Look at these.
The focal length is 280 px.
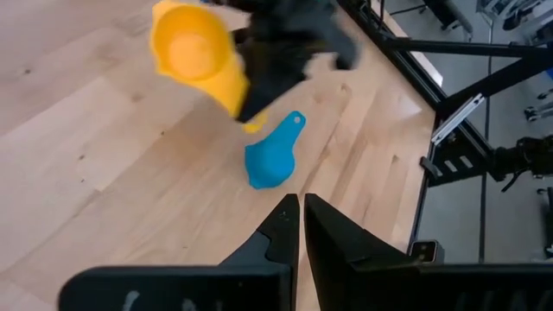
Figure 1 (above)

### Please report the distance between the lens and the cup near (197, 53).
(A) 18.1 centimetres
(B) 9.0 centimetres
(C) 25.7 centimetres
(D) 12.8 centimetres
C

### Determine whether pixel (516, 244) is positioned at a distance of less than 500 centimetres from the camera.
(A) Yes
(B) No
A

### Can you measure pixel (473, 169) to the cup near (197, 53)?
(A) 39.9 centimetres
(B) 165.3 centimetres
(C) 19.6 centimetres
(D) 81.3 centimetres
D

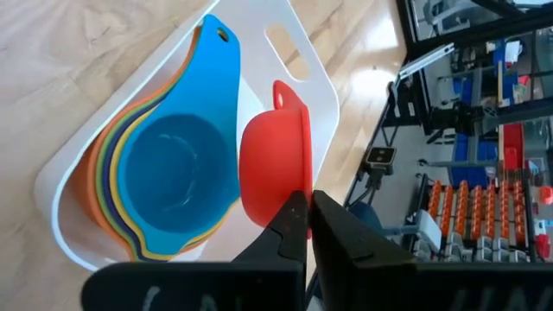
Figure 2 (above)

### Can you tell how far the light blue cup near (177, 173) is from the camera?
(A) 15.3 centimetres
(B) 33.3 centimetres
A

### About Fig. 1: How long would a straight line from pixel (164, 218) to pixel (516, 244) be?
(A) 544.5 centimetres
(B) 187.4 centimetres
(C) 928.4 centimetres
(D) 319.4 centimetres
D

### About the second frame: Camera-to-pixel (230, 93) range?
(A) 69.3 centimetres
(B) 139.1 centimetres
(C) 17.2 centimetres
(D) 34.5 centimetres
C

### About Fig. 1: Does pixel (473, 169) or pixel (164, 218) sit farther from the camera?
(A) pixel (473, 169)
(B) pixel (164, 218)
A

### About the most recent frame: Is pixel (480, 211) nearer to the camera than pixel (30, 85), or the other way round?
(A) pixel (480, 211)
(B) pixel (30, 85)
B

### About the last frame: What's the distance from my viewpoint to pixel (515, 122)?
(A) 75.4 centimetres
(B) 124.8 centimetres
A

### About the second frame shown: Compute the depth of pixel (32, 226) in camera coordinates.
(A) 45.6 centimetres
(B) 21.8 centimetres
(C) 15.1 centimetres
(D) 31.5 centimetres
C

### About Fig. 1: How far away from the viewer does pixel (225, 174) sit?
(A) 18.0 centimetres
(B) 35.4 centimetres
B

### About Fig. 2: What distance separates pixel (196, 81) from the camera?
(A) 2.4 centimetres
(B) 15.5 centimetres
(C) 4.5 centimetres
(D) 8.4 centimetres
B

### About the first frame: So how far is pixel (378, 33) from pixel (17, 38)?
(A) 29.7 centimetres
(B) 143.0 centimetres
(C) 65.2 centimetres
C

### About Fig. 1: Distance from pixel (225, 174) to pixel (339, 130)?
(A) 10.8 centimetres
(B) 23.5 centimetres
B

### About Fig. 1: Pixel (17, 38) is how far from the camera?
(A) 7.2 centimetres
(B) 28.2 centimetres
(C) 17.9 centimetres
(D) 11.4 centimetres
B

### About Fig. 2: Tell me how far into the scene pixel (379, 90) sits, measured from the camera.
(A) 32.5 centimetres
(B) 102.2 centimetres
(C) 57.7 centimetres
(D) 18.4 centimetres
C

